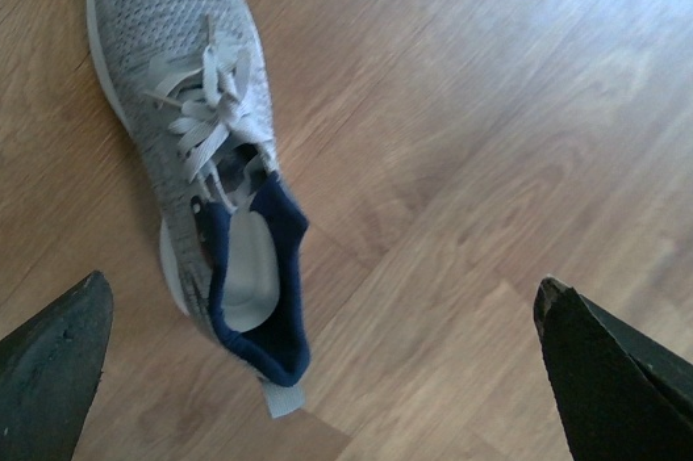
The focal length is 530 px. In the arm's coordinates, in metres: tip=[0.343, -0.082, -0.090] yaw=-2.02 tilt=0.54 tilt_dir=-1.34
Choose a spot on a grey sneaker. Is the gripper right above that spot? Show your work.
Grey sneaker: at (196, 109)
Going straight down, the gripper lands at: (110, 137)
Offset right in the picture ≈ 0.027 m
Offset up in the picture ≈ 0.024 m
Picture right, in the arm's axes = (cos(yaw), sin(yaw)) = (cos(-2.02), sin(-2.02)) = (-0.434, -0.901)
Picture up, in the arm's axes = (-sin(yaw), cos(yaw)) = (0.901, -0.434)
Move = offset right · picture right + offset up · picture up = 0.027 · (-0.434, -0.901) + 0.024 · (0.901, -0.434) = (0.010, -0.035) m
Goal = tip + move = (0.343, -0.082) + (0.010, -0.035) = (0.353, -0.117) m
Length of the move = √(0.010² + (-0.035)²) = 0.036 m
Lined up (within 0.02 m)? 0.036 ≥ 0.02, so no
